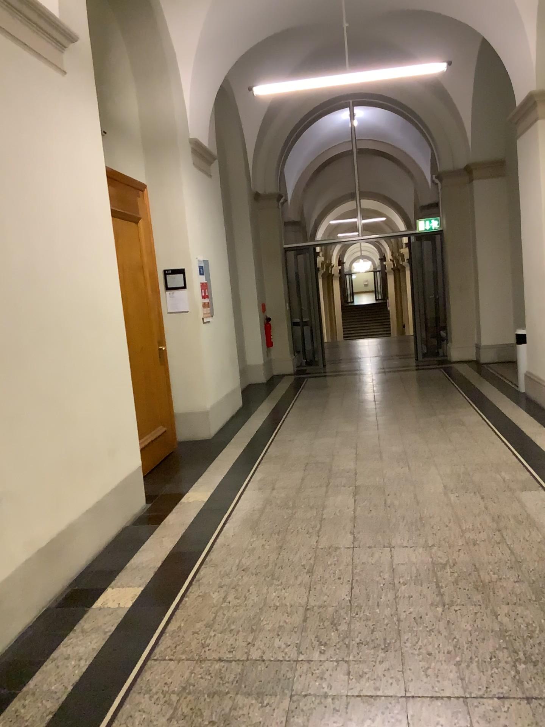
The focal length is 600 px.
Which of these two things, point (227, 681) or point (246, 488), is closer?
point (227, 681)

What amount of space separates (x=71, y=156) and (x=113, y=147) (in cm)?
75

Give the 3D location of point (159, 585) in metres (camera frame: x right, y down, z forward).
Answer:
(-0.56, 1.15, 3.03)

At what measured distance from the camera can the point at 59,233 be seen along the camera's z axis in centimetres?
331

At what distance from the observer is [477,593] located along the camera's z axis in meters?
2.69

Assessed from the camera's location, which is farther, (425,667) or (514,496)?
(514,496)

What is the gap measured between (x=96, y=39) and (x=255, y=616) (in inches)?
145

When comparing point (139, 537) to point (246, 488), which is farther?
point (246, 488)

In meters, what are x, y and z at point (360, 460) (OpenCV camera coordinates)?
(0.71, 0.84, 4.84)

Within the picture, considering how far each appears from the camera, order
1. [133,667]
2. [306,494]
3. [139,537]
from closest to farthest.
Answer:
[133,667]
[139,537]
[306,494]

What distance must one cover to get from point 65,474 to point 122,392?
898 mm

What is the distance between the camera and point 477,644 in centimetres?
233

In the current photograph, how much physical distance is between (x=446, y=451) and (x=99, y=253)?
9.94 ft

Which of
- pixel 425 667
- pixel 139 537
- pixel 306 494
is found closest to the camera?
pixel 425 667

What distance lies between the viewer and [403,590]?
2.77m

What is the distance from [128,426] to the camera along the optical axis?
13.3ft

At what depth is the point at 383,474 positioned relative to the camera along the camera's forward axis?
4438 millimetres

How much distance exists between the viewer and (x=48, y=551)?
2.98 m

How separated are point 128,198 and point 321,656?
3204 millimetres

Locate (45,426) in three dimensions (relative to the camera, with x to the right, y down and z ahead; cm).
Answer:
(-114, 36, 305)

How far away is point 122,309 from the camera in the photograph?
4.67 metres

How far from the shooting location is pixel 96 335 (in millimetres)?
3707

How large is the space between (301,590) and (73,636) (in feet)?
3.39
